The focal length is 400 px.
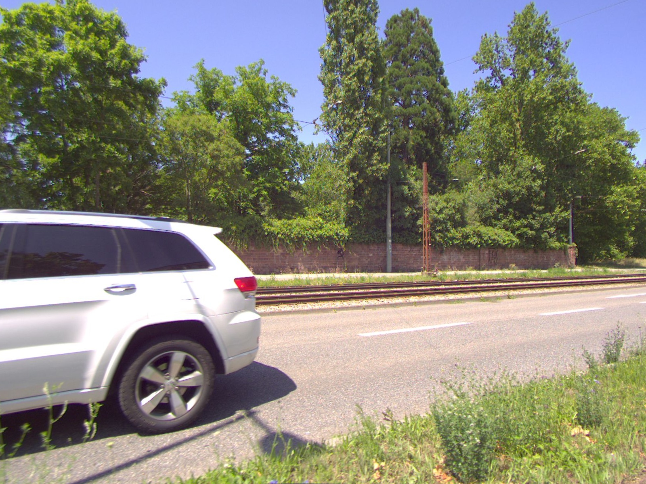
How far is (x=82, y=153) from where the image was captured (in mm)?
18466

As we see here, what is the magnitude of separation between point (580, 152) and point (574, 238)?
10381mm

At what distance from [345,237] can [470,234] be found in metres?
12.9

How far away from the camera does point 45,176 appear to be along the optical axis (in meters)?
18.4

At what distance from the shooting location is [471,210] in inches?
1420

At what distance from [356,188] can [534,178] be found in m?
19.5

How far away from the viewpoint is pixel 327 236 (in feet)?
88.2

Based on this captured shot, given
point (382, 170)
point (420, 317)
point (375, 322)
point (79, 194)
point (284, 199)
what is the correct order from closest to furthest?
1. point (375, 322)
2. point (420, 317)
3. point (79, 194)
4. point (382, 170)
5. point (284, 199)

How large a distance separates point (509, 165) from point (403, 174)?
61.5 feet

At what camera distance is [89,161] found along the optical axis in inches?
740

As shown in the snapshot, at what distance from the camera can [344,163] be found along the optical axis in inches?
1039

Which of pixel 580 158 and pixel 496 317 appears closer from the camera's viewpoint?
pixel 496 317

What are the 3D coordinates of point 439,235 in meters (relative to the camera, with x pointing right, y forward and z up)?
(9.41, 32.59, 0.50)

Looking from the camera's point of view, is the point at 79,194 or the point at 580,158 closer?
the point at 79,194

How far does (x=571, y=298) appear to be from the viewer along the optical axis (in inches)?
565

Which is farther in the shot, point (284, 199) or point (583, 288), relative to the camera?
point (284, 199)

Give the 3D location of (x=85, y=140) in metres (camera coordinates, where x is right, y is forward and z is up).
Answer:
(-10.77, 17.56, 4.44)

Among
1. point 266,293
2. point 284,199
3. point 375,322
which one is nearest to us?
point 266,293

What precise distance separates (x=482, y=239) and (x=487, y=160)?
15.0 metres

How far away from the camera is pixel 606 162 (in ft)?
151

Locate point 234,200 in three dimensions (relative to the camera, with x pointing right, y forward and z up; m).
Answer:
(-8.04, 35.59, 3.61)

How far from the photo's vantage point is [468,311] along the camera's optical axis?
35.6 feet

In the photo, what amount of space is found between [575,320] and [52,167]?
21.2m
